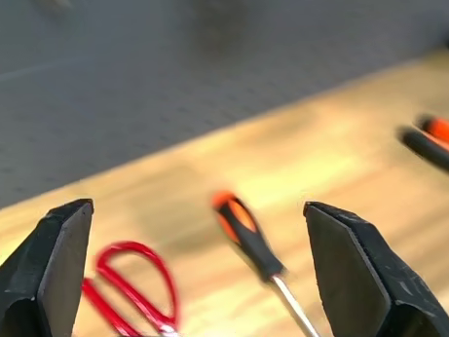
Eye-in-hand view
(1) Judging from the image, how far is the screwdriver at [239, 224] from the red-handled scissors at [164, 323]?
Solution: approximately 9.7 centimeters
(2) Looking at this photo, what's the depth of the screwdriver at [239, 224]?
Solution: approximately 30.9 centimeters
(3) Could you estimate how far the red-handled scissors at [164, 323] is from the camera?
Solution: approximately 27.6 centimeters
